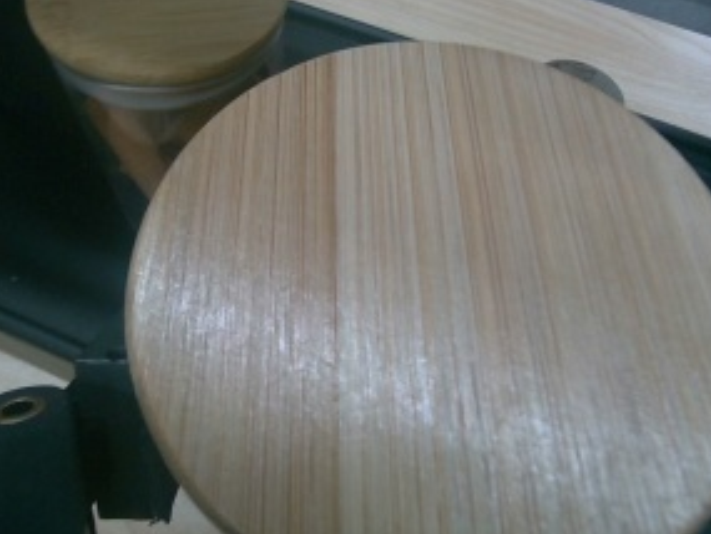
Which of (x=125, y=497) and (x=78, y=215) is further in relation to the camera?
(x=78, y=215)

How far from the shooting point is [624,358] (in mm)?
50

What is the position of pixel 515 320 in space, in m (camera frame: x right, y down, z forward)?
(0.015, 0.005, 0.052)

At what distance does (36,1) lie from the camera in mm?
135

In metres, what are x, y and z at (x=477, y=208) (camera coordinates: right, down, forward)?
(0.013, -0.006, 0.057)

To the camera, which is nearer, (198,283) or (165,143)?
(198,283)

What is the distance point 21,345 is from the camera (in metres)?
0.194

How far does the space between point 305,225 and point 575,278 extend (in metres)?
0.027

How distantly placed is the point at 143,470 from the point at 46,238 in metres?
0.160

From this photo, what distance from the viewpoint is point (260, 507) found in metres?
0.045

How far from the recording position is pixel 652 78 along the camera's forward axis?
294mm

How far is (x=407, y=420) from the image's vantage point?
0.048 m

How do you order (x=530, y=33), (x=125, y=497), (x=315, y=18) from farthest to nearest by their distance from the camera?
1. (x=530, y=33)
2. (x=315, y=18)
3. (x=125, y=497)

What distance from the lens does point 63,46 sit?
5.09 inches

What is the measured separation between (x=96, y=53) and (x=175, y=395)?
0.112 metres

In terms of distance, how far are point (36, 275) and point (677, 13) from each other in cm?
148.2

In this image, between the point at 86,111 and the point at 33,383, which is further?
the point at 33,383

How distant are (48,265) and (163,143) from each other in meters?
0.079

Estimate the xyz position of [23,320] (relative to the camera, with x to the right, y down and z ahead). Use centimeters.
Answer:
(-11.4, 1.8, 18.4)

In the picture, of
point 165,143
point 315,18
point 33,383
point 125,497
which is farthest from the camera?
point 315,18

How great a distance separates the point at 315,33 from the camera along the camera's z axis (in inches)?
10.49

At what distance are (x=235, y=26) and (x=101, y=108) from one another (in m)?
0.042

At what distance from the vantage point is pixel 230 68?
13.4 cm
